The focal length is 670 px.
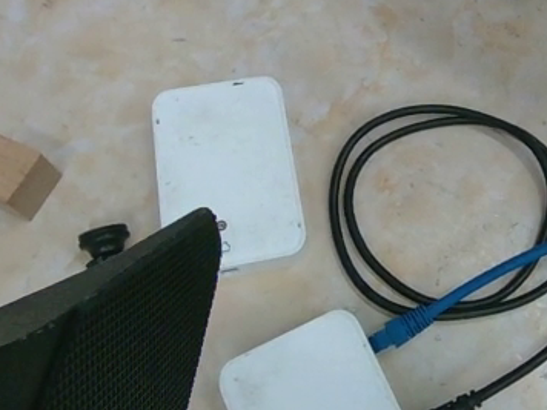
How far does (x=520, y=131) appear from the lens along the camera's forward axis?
0.363 meters

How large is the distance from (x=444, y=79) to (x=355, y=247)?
0.118m

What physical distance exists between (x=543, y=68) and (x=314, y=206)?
0.166 meters

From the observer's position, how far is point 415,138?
0.375 metres

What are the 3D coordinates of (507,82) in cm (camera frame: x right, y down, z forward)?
(14.2, -7.4, 38.2)

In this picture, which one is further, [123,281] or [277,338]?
[277,338]

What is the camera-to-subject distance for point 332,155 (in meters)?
0.376

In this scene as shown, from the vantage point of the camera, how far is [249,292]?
0.355 meters

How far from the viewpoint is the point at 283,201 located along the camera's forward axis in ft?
1.137

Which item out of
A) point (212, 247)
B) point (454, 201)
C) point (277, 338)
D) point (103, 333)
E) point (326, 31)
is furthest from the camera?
point (326, 31)

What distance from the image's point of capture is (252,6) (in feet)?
1.360

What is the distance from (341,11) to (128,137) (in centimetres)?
14.7

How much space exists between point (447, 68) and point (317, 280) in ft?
0.493

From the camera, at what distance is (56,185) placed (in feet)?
1.260

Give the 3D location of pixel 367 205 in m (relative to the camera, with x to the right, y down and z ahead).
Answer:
(0.052, 0.000, 0.365)

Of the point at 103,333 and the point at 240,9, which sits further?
the point at 240,9

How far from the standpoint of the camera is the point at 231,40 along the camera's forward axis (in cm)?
40.7

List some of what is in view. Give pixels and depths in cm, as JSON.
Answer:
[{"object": "wooden block", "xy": [6, 174], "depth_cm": 35.6}]
